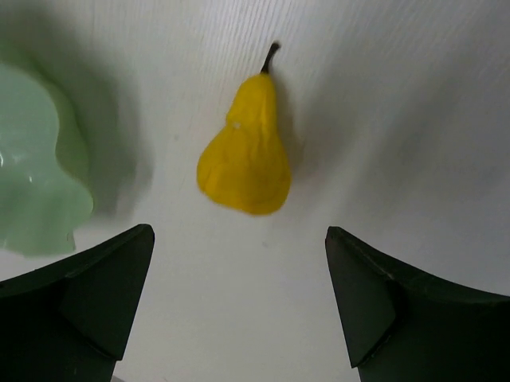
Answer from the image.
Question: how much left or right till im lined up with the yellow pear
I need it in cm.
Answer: Right by 0.2cm.

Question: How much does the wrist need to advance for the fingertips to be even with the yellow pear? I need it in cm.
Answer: 4.3cm.

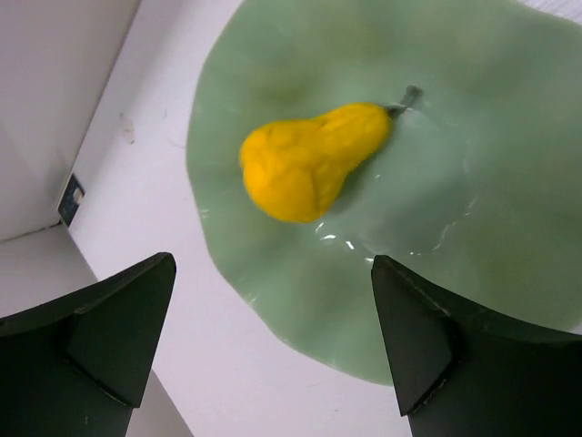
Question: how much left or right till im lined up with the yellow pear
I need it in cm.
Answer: Right by 1.1cm.

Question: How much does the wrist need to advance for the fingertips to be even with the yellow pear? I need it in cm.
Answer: 5.9cm.

